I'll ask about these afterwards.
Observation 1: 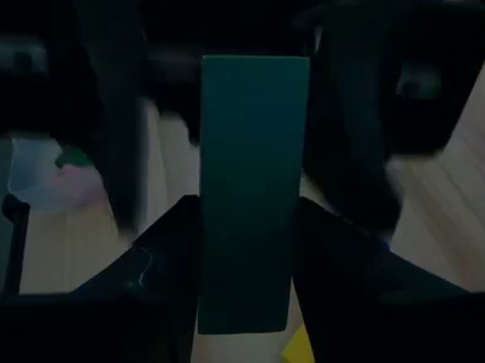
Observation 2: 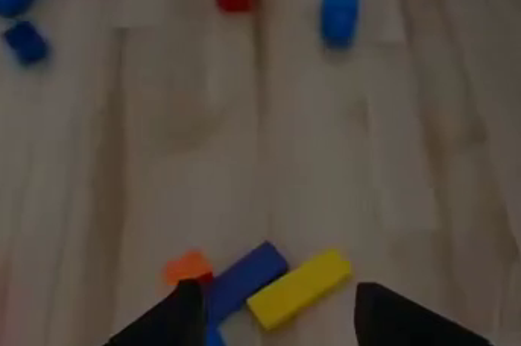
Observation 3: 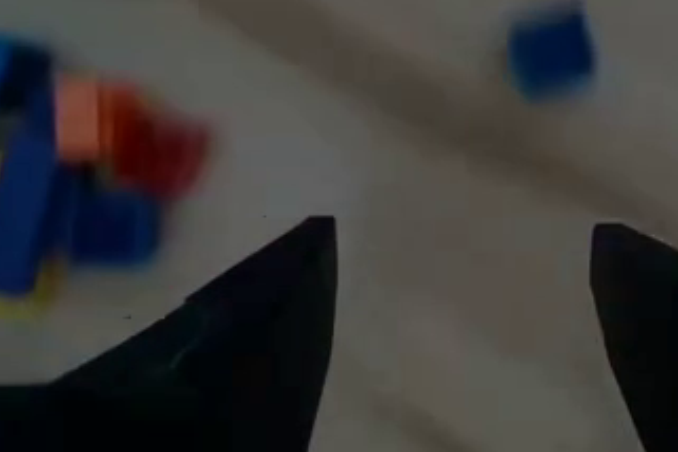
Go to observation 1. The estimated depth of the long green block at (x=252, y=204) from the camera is 95 mm.
